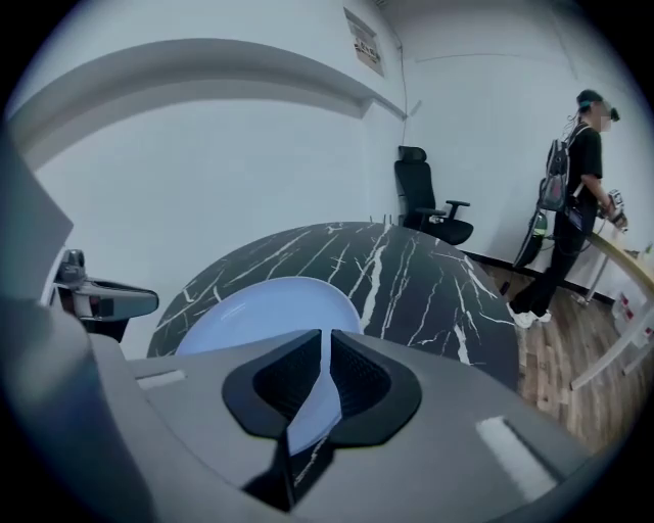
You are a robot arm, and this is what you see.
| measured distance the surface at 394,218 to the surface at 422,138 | 0.871 m |
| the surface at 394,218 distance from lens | 1.355 m |
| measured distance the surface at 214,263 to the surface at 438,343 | 0.648 m |
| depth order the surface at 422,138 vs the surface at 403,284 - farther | the surface at 422,138 |
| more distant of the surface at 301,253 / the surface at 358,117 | the surface at 358,117 |
